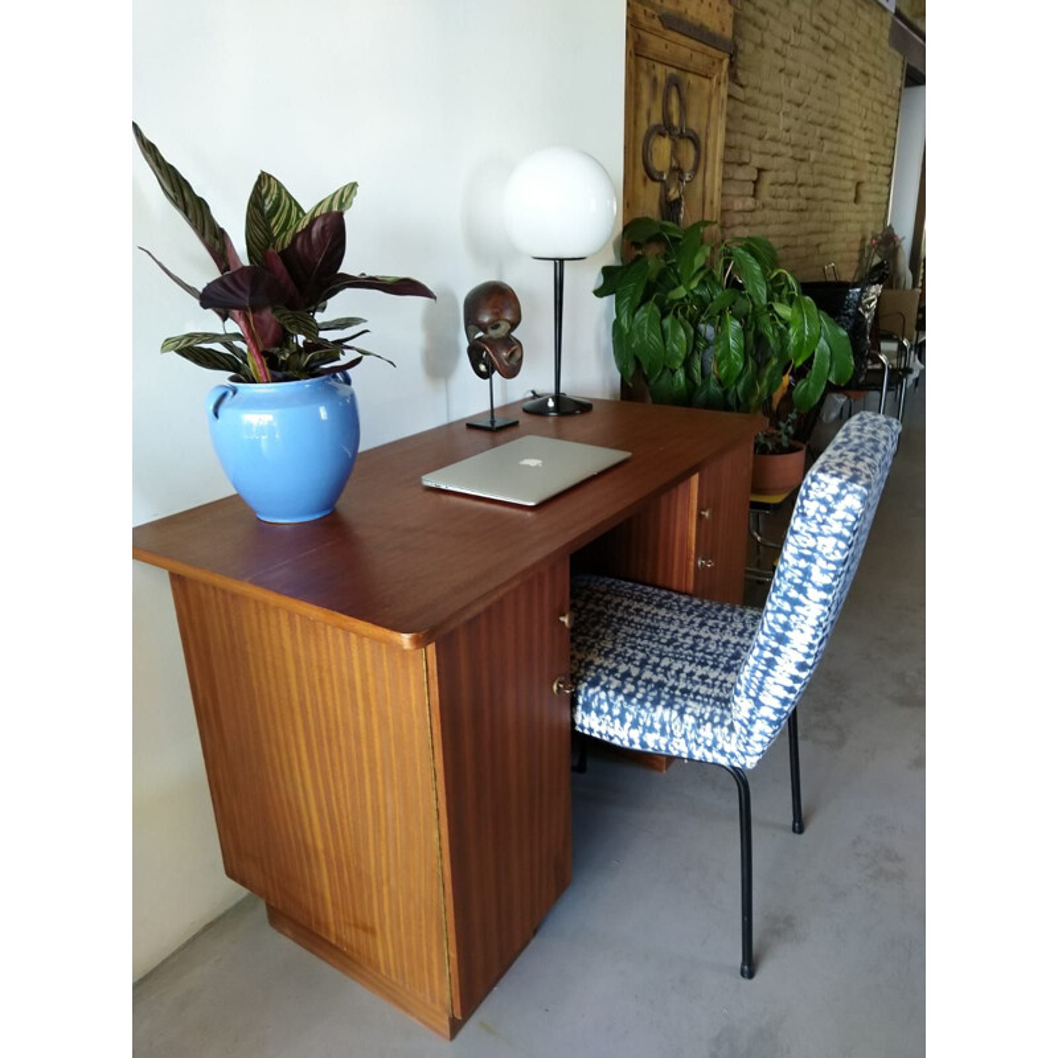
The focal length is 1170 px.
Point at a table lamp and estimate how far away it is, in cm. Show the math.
Position in the image: (558, 232)
Endpoints: (556, 414), (561, 147)
Apparent size = sqrt((561 - 556)**2 + (414 - 147)**2) = 267 px
Real size ~ 54.1 cm
Distance = focal length * real size / apparent size = 1170 * 54.1 / 267 = 237.1 cm
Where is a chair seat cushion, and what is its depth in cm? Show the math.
Position in the image: (657, 668)
Endpoints: (571, 590), (746, 765)
Apparent size = sqrt((746 - 571)**2 + (765 - 590)**2) = 247 px
Real size ~ 43.3 cm
Distance = focal length * real size / apparent size = 1170 * 43.3 / 247 = 205.1 cm
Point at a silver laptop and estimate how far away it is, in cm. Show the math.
Position in the image: (525, 470)
Endpoints: (425, 483), (628, 454)
Apparent size = sqrt((628 - 425)**2 + (483 - 454)**2) = 205 px
Real size ~ 36.0 cm
Distance = focal length * real size / apparent size = 1170 * 36.0 / 205 = 205.5 cm
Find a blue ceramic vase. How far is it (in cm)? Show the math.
Position in the image: (286, 443)
Endpoints: (206, 401), (348, 476)
Apparent size = sqrt((348 - 206)**2 + (476 - 401)**2) = 161 px
Real size ~ 24.5 cm
Distance = focal length * real size / apparent size = 1170 * 24.5 / 161 = 178.0 cm
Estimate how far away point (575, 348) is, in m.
2.963
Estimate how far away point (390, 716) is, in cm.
166.0
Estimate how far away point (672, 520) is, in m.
2.336
